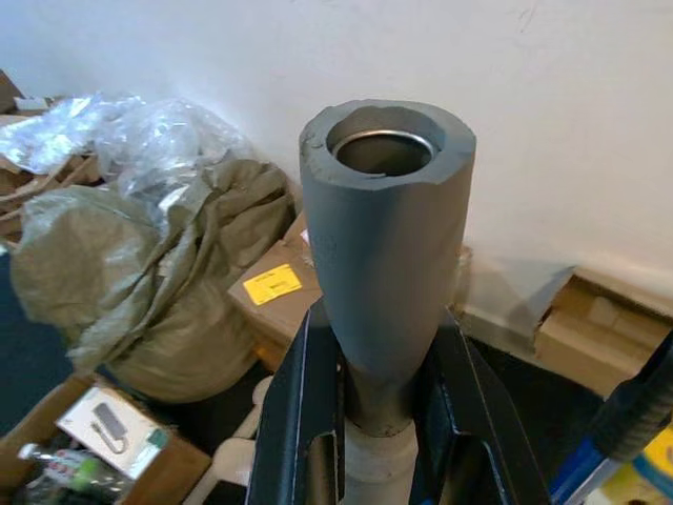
<question>quick q: point (373, 464) under 200 millimetres from the cam? Write 1 for yes and 0 for no.</question>
<answer>1</answer>
<question>How far from the camera would you say point (170, 190) is? (in millimeters) Number only.</question>
<answer>863</answer>
<question>Okay, point (655, 482) versus point (452, 139): which one's closer to the camera?</question>
<answer>point (452, 139)</answer>
<question>What distance is point (323, 120) from the camera at? (in millimeters) Number only.</question>
<answer>69</answer>
<question>nearer the camera? point (618, 98) or point (242, 254)</question>
<answer>point (618, 98)</answer>
<question>how far away is point (373, 464) from point (452, 139)
(in millimeters) Number only.</question>
<answer>73</answer>
